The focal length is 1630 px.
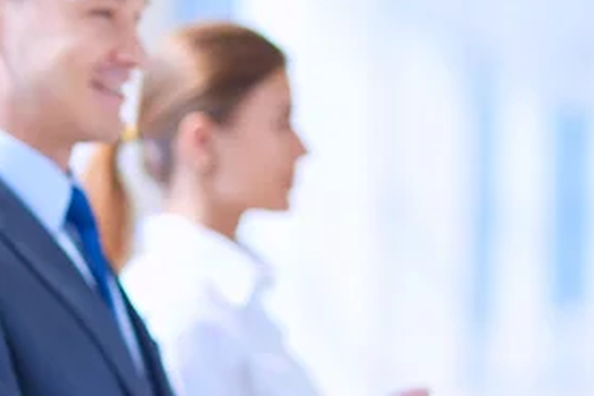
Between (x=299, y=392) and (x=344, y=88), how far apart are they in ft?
32.7

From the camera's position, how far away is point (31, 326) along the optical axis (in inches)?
68.1

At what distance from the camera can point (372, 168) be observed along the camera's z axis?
41.8 ft

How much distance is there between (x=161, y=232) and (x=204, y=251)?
0.38 feet

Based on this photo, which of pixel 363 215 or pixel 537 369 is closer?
pixel 363 215

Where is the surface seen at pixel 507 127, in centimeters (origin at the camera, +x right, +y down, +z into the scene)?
(203, -68, 1586)

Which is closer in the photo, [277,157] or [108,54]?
[108,54]

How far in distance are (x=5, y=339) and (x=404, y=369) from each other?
11437mm

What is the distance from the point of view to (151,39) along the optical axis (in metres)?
4.10

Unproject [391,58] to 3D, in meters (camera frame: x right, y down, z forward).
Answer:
(0.79, -1.17, 13.83)

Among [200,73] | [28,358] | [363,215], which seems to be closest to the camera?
[28,358]

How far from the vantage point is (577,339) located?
1659cm

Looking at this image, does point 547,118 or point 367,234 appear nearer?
point 367,234

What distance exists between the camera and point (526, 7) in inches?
570

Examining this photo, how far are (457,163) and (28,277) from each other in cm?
1277

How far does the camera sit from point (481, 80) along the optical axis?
1536 cm

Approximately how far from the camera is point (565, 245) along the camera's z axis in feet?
53.2

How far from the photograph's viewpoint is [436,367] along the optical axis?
1370 cm

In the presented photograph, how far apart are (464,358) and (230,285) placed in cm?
1197

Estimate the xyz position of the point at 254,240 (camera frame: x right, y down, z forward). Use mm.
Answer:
(-261, 261, 9915)

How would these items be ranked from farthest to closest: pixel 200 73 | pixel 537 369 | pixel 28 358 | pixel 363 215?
pixel 537 369 > pixel 363 215 > pixel 200 73 > pixel 28 358

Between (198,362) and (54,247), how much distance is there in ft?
2.17

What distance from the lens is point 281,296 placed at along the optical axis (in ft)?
32.8
